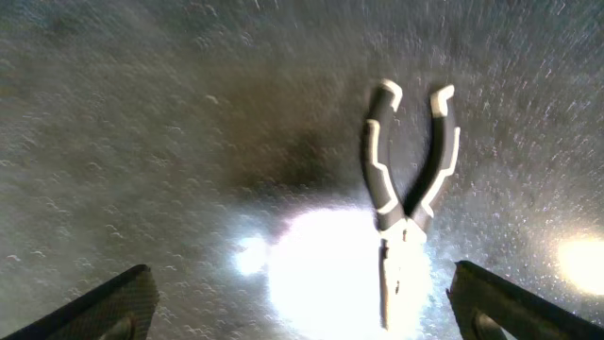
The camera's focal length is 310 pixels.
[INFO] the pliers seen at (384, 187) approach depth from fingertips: 10.9 centimetres
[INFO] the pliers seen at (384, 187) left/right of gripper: right
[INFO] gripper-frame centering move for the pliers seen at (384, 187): 5.1 centimetres right, 2.5 centimetres down
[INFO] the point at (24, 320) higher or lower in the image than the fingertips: lower
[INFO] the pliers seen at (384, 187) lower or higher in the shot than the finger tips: higher
